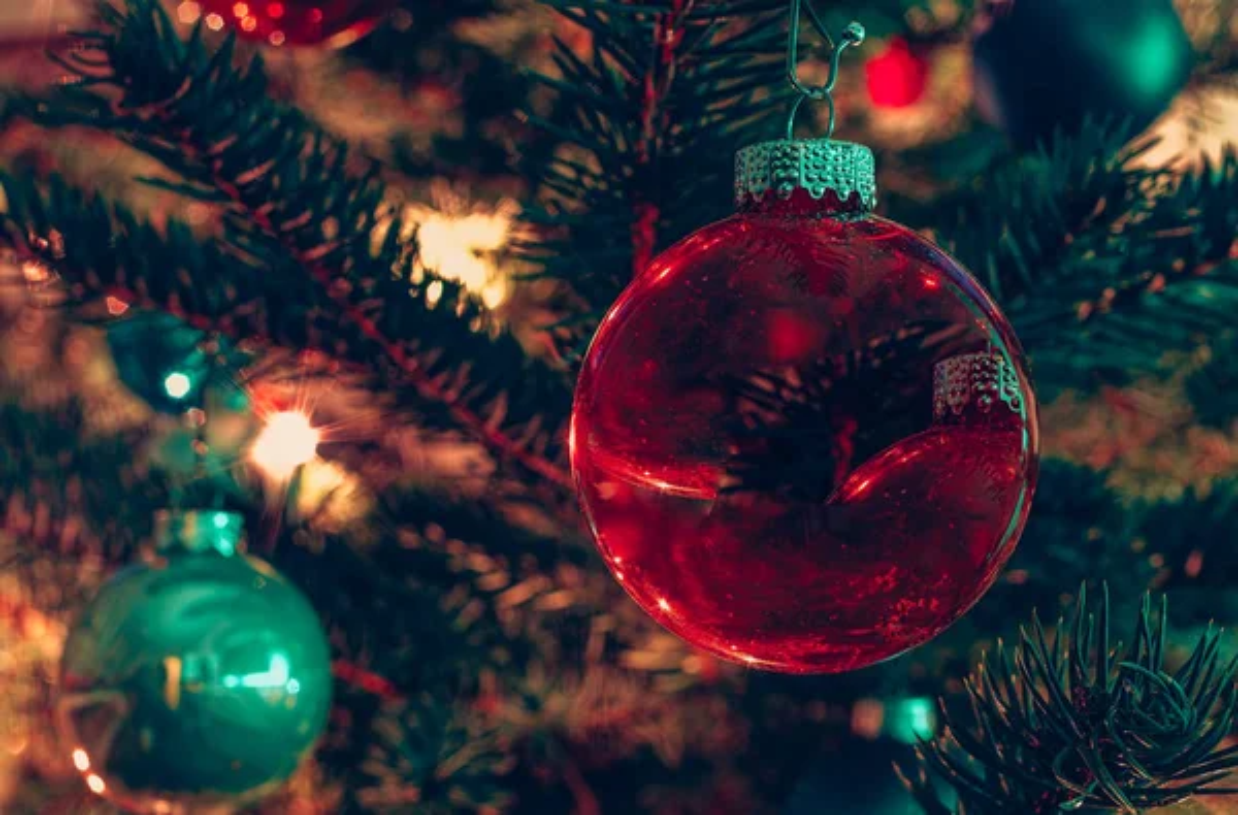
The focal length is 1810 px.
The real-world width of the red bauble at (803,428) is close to 59 millimeters.
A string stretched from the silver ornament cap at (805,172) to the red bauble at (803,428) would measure 35 millimeters.
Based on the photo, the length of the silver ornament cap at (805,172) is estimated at 19 millimeters.
